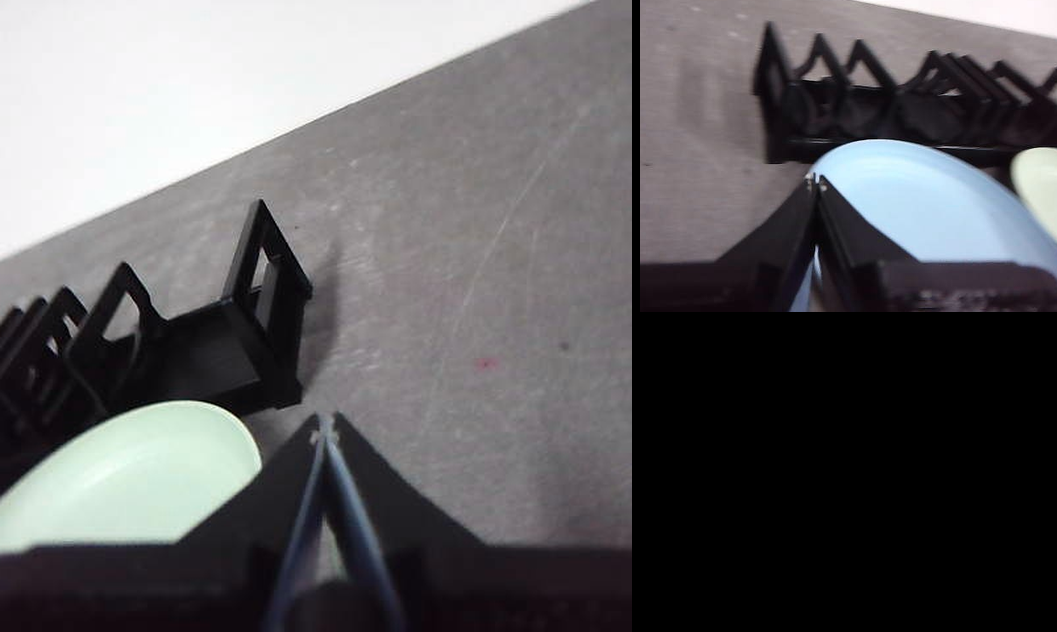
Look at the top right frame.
<question>In gripper coordinates, how is the blue plate @ 937,203 offset from the fingertips, in m?</question>
<answer>right: 0.105, down: 0.122, forward: 0.171</answer>
<question>Relative to the gripper, is the rack @ 640,119 on the left?</question>
<answer>yes</answer>
